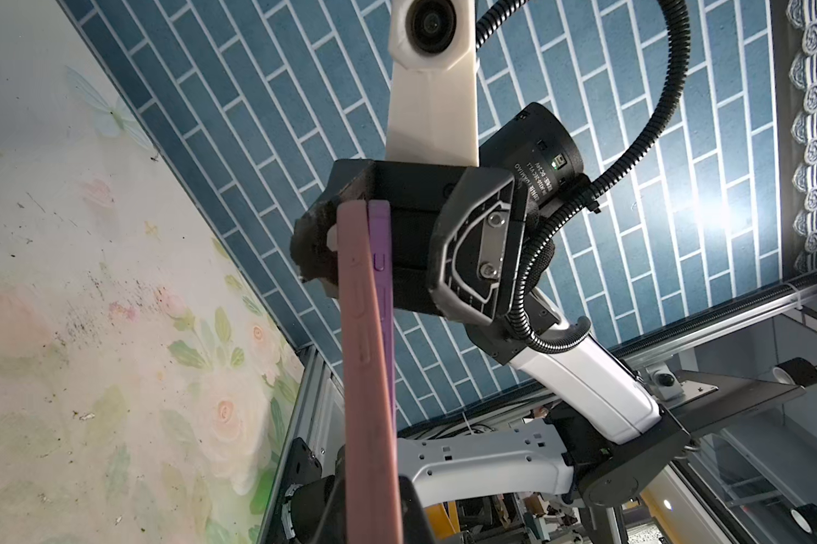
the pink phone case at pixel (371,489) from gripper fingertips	0.024 m
